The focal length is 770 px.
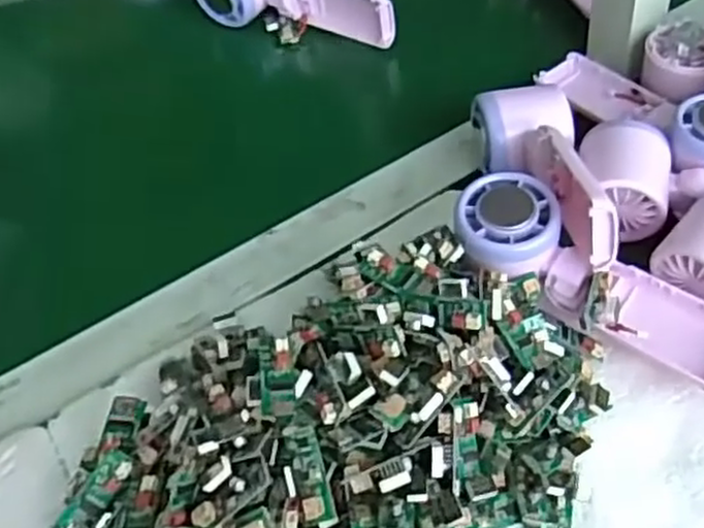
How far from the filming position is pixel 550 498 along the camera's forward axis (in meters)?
0.341

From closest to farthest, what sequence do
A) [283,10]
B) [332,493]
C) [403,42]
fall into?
[332,493], [283,10], [403,42]

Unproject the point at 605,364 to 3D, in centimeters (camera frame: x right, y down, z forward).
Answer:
(13.3, 5.3, 38.7)

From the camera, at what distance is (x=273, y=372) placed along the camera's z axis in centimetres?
34.6

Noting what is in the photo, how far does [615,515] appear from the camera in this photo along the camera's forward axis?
34.2 cm

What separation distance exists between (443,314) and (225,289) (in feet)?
0.510

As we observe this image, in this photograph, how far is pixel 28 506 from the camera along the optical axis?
0.390m

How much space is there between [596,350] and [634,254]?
0.259 ft

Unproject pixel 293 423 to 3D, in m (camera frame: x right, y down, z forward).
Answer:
(-0.023, 0.069, 0.344)

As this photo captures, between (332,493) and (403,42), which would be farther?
(403,42)

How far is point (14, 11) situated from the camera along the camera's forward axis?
85.7 centimetres

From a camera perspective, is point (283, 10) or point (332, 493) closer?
point (332, 493)

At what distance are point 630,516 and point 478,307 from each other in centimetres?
11.8

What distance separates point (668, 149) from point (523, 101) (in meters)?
0.092

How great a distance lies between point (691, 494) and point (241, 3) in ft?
1.566

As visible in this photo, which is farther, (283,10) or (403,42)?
(403,42)

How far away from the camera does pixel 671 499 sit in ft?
1.120

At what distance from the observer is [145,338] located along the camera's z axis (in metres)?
0.449

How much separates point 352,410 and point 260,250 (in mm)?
179

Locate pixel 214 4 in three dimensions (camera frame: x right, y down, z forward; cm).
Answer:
(-10.4, -20.4, 61.8)

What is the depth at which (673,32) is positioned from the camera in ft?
1.553

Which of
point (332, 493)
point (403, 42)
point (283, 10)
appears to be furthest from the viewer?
point (403, 42)

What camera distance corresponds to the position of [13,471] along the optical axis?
1.317 ft
